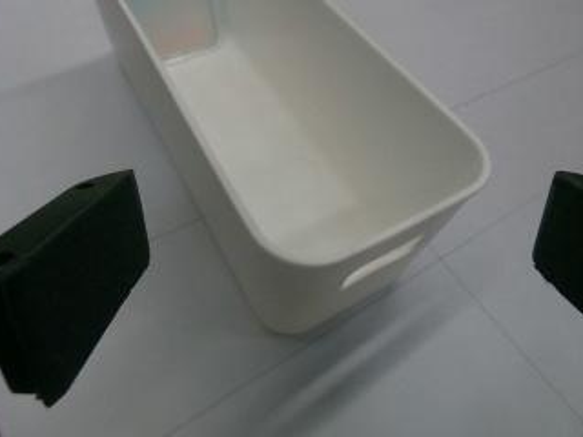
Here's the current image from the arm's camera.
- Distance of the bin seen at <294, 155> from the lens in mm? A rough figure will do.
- 262mm
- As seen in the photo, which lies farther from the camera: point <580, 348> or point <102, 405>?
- point <580, 348>
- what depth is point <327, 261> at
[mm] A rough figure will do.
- 116mm
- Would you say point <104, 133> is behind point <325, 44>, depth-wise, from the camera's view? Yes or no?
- yes
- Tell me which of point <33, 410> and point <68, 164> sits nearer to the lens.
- point <33, 410>
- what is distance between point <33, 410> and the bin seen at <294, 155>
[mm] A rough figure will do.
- 188mm
